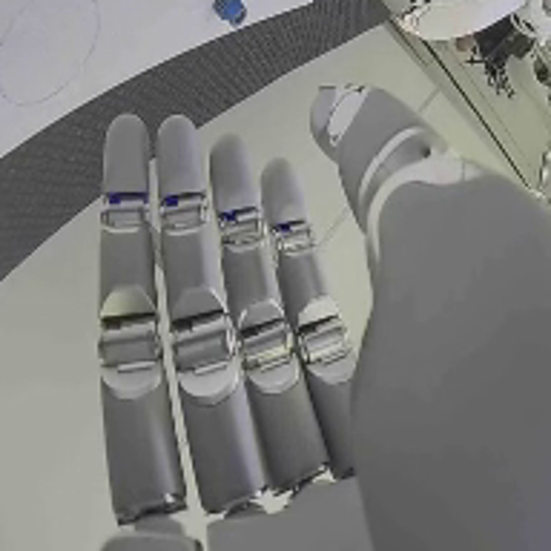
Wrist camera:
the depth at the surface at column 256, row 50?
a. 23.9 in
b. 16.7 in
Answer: b
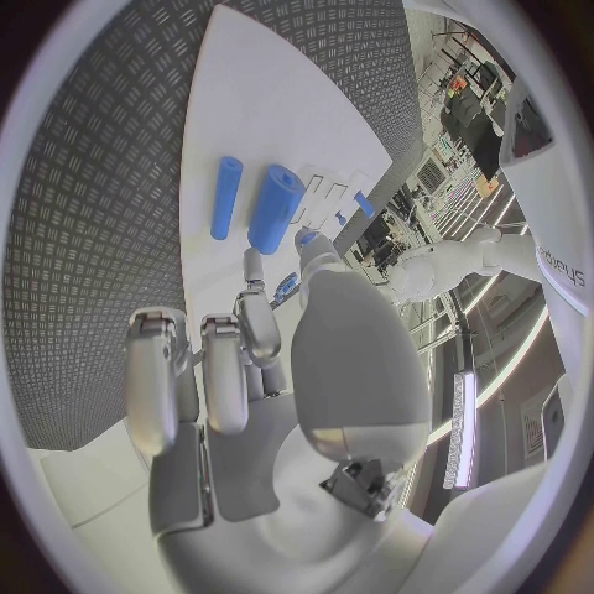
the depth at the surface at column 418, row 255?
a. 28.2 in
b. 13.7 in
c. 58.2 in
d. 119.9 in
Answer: b
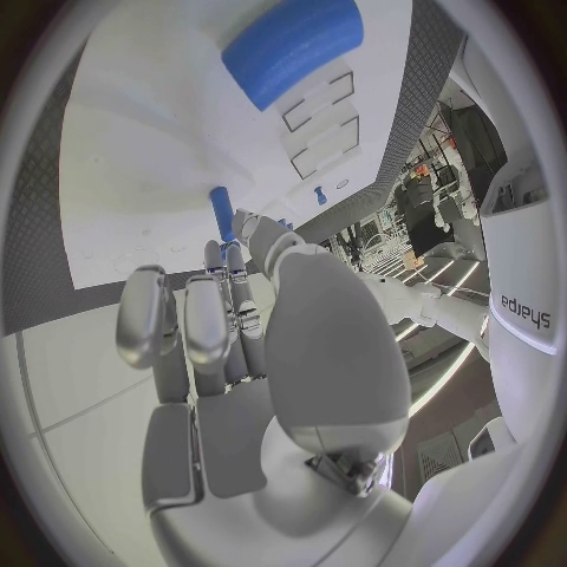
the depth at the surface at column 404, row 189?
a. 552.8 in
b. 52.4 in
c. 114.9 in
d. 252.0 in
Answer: b
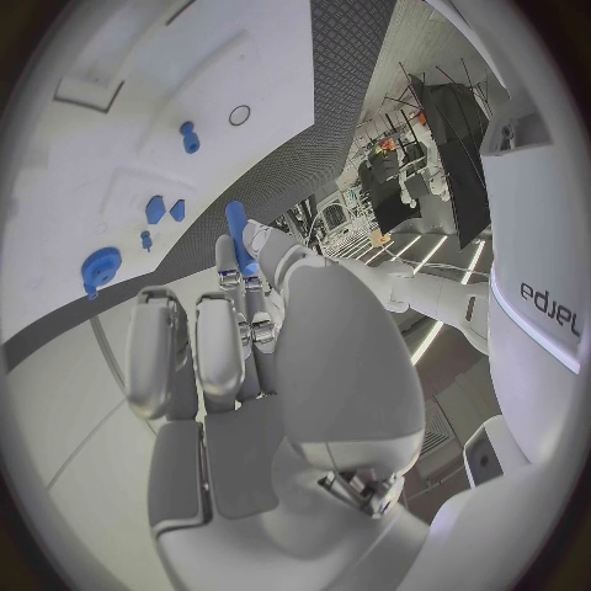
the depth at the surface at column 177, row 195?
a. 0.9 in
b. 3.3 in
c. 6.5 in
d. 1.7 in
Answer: c
